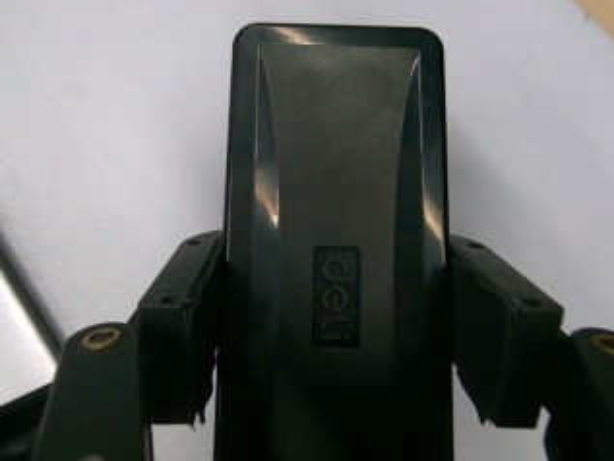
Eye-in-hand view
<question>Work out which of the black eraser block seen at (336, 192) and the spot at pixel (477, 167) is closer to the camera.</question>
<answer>the black eraser block seen at (336, 192)</answer>
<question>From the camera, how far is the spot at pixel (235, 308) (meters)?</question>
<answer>0.079 metres</answer>
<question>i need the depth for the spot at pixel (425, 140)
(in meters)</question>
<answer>0.084 metres</answer>
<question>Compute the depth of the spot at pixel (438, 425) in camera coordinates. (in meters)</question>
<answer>0.078 metres</answer>
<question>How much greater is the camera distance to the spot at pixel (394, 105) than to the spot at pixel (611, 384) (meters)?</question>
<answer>0.029 metres</answer>
